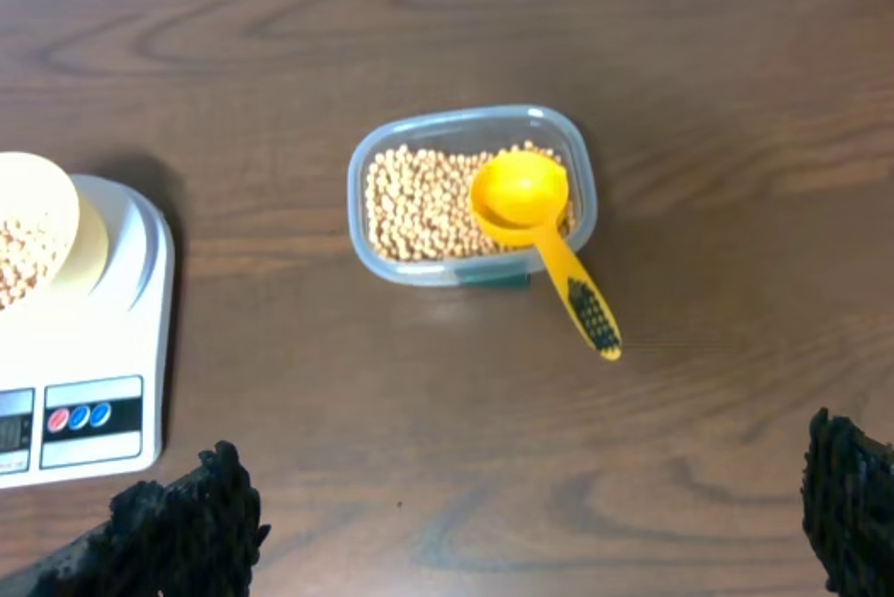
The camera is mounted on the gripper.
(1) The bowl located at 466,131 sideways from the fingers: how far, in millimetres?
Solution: For the bowl located at 466,131: 34 mm to the left.
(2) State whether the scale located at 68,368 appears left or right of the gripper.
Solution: From what I can see, left.
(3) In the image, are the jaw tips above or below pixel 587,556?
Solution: In the image, the jaw tips are above pixel 587,556.
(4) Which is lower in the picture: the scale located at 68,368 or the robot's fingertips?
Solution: In the picture, the robot's fingertips appear lower than the scale located at 68,368.
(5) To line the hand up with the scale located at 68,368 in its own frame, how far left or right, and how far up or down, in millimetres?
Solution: In the gripper's frame, pointing the fingers straight at the scale located at 68,368 calls for a shift of 304 mm to the left and 134 mm down.
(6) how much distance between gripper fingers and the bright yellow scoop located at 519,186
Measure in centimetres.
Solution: About 29.4 cm from the bright yellow scoop located at 519,186.
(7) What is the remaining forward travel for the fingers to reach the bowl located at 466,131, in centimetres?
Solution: Roughly 32.3 cm.
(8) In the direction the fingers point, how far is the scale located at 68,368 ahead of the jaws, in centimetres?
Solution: 24.2 cm or so.
